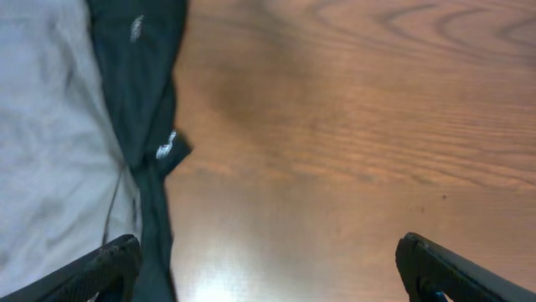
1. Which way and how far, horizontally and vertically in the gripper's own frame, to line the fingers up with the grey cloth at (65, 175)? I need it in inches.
9.2 inches to the left, then 3.5 inches down
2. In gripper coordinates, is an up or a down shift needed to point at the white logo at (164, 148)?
down
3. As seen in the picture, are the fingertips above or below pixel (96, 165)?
below
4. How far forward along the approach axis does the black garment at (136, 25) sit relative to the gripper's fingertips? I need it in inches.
12.5 inches
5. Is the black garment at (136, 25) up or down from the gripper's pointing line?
up
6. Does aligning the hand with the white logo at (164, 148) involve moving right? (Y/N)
N
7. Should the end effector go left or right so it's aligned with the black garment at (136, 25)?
left
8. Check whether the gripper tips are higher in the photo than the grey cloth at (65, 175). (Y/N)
N
